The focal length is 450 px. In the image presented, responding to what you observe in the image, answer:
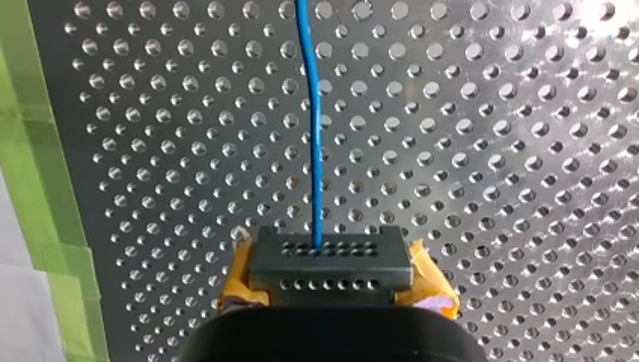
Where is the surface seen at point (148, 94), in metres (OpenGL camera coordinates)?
(-0.105, 0.060, -0.276)

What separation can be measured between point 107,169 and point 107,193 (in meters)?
0.018

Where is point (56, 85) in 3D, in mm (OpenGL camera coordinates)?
(-164, 67, -282)

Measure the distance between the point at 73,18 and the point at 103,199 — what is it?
11.6cm

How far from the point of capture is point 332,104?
0.263m

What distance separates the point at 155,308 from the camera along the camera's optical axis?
349mm

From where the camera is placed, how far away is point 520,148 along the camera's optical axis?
0.849 ft

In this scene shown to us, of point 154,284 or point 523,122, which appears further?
point 154,284

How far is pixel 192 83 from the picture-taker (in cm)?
27.0

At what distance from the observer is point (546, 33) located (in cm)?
23.2

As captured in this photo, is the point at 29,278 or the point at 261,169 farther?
the point at 29,278

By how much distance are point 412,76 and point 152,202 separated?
18.8cm

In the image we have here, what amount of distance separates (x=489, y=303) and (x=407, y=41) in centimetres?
17.8

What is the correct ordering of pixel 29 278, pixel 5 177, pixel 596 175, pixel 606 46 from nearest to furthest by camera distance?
pixel 606 46 < pixel 596 175 < pixel 5 177 < pixel 29 278

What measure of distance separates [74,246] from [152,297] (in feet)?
0.221

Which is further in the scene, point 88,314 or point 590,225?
point 88,314

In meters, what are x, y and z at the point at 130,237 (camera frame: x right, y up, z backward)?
(-0.135, -0.031, -0.322)

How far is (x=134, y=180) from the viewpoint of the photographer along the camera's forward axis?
302 mm

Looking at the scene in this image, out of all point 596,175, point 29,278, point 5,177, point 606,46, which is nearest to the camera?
point 606,46

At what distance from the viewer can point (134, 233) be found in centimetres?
32.0

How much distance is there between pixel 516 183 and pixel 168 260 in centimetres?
23.8

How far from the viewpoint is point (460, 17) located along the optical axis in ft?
0.769

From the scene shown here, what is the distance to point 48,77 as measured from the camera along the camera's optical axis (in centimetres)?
28.1
